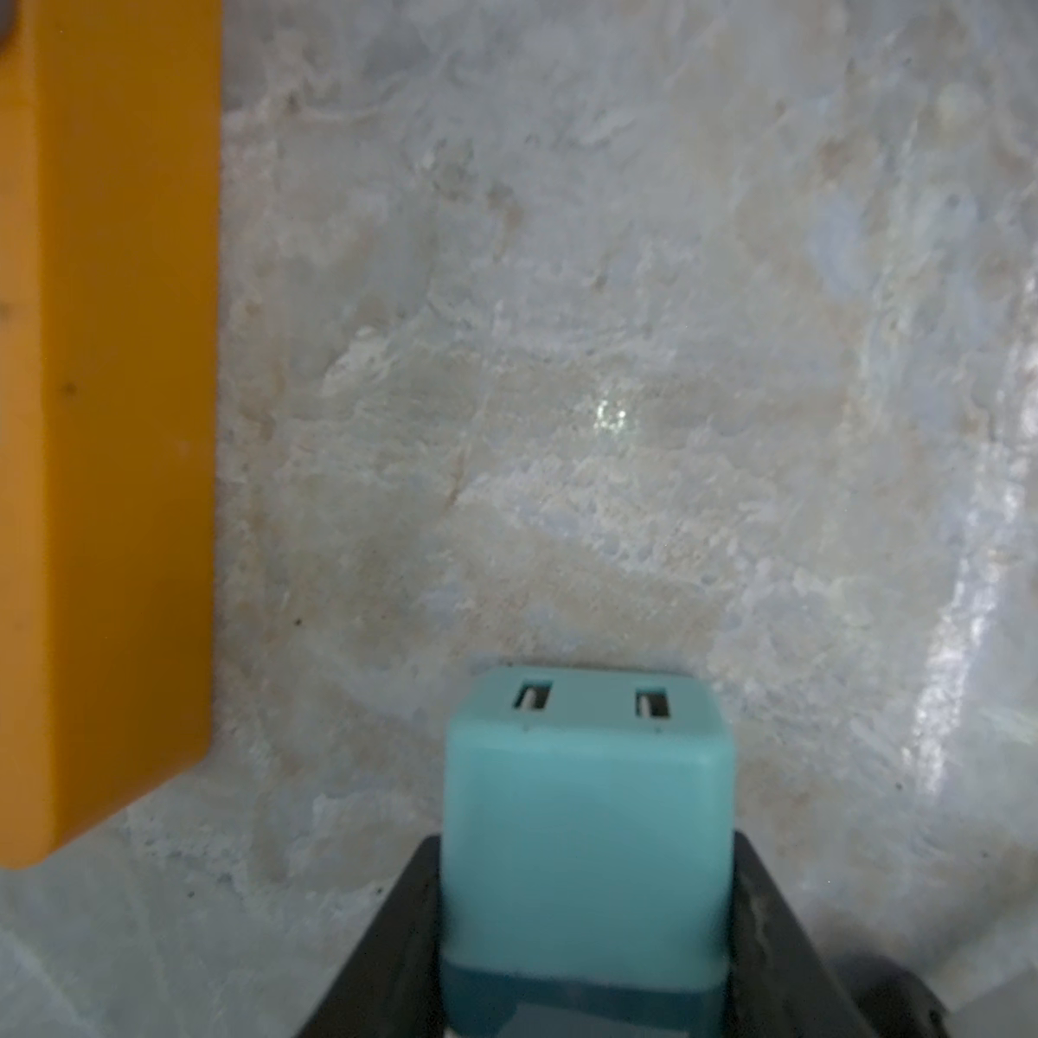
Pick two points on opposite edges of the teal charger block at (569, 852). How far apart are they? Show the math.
Physical span ≈ 4.0 cm
Edge pixels: (441, 849), (732, 858)
Span in the image = √((732 − 441)² + (858 − 849)²) = 291 px
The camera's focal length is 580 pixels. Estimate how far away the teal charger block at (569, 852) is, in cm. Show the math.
Distance from the camera = focal length × physical span ÷ span in the image = 580 × 4.0 ÷ 291 = 8.0 cm
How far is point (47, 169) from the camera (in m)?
0.075
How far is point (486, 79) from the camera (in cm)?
9.1
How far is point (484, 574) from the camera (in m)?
0.103
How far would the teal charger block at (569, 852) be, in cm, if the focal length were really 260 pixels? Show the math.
Distance from the camera = focal length × physical span ÷ span in the image = 260 × 4.0 ÷ 291 = 3.6 cm
